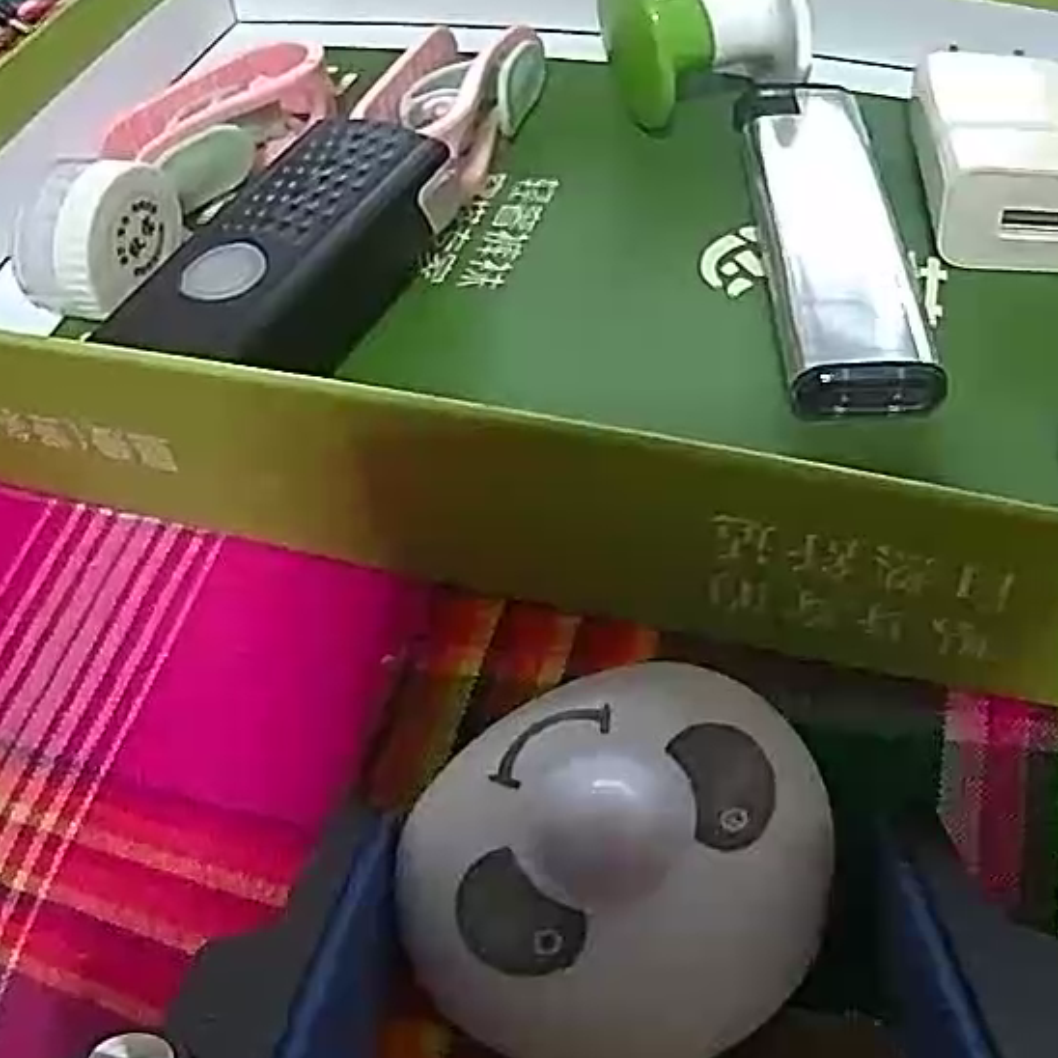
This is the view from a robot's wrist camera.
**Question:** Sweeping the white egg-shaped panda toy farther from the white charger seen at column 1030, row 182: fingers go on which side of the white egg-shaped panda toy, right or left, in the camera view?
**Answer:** right

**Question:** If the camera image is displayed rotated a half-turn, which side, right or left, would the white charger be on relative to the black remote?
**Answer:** left

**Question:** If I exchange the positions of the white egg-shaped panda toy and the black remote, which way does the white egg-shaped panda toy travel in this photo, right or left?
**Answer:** left

